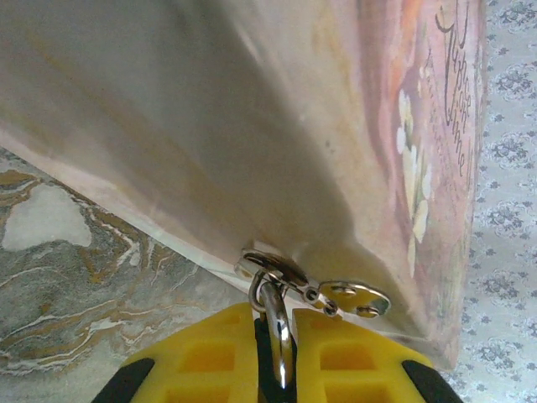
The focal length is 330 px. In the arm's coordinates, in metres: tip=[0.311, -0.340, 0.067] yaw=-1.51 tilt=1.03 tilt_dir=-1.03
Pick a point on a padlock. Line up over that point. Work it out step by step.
Padlock: pixel (281, 344)
Spot straight below the gripper: (164, 294)
Offset right in the picture ≈ -0.020 m (as if seen from straight overhead; perspective puts the point's pixel right of the landing spot)
Offset up in the picture ≈ 0.006 m (as if seen from straight overhead; perspective puts the point's pixel below the landing spot)
Picture right, in the arm's axes = (cos(yaw), sin(yaw)) = (cos(-1.51), sin(-1.51)) = (0.061, -0.998)
Picture up, in the arm's axes = (-sin(yaw), cos(yaw)) = (0.998, 0.061)
Move = offset right × picture right + offset up × picture up = -0.020 × (0.061, -0.998) + 0.006 × (0.998, 0.061) = (0.005, 0.020) m
Goal = tip + move = (0.311, -0.340) + (0.005, 0.020) = (0.316, -0.320) m
Length of the move = √(0.005² + 0.020²) = 0.021 m
Already lined up (within 0.02 m)? 0.021 ≥ 0.02, so no
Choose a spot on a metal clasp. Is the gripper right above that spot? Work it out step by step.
Metal clasp: pixel (273, 267)
Spot straight below the gripper: (164, 294)
Offset right in the picture ≈ -0.006 m (as if seen from straight overhead; perspective puts the point's pixel right of the landing spot)
Offset up in the picture ≈ 0.018 m
Picture right, in the arm's axes = (cos(yaw), sin(yaw)) = (cos(-1.51), sin(-1.51)) = (0.061, -0.998)
Picture up, in the arm's axes = (-sin(yaw), cos(yaw)) = (0.998, 0.061)
Move = offset right × picture right + offset up × picture up = -0.006 × (0.061, -0.998) + 0.018 × (0.998, 0.061) = (0.018, 0.007) m
Goal = tip + move = (0.311, -0.340) + (0.018, 0.007) = (0.329, -0.333) m
Length of the move = √(0.018² + 0.007²) = 0.019 m
Lined up (within 0.02 m)? 0.019 < 0.02, so yes
